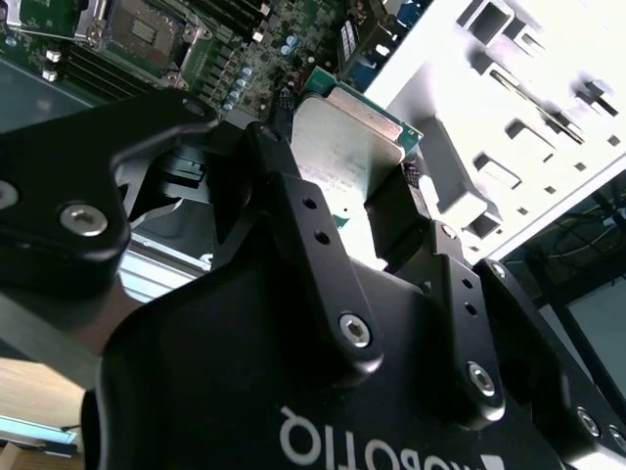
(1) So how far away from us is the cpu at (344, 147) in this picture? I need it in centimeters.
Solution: 15
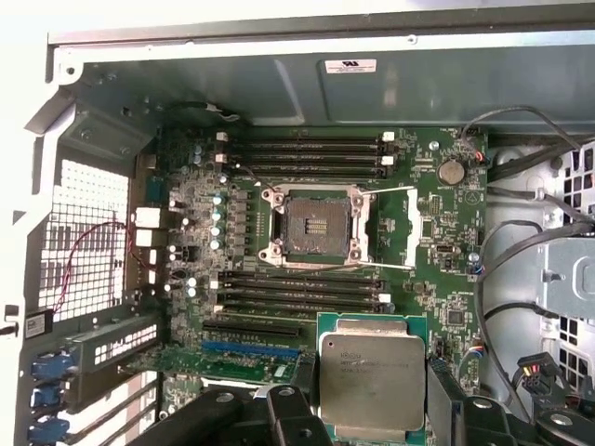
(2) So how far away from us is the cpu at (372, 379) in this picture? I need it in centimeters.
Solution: 15
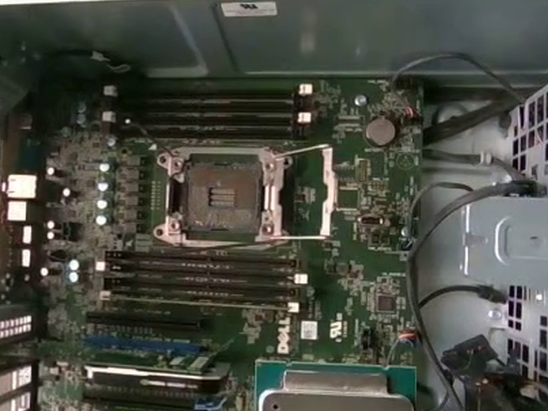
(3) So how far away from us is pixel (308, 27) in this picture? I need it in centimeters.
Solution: 32
